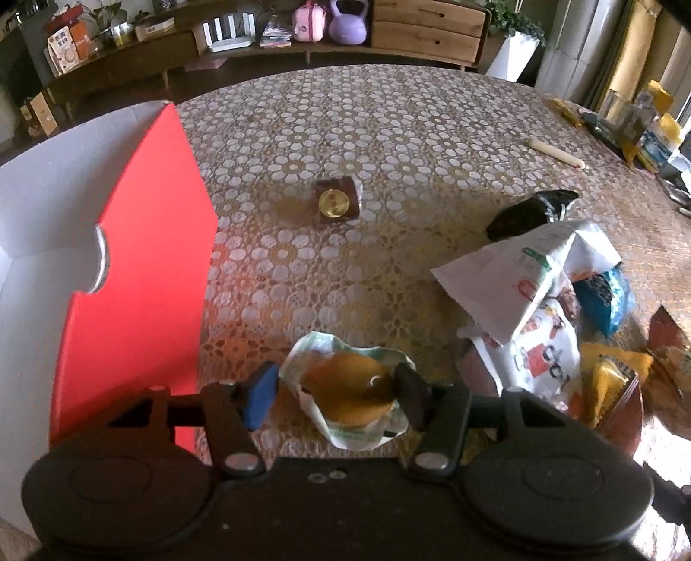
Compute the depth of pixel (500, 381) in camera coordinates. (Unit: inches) Roughly 5.8 in.
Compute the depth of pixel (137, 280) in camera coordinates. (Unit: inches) Roughly 4.7 in.
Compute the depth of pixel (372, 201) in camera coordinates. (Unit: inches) Roughly 9.6 in.
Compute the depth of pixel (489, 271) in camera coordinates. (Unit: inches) Roughly 6.9 in.
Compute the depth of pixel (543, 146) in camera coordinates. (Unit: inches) Roughly 11.3 in.
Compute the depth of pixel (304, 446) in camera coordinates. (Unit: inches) Roughly 6.4 in.
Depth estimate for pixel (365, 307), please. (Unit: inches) Roughly 7.9 in.
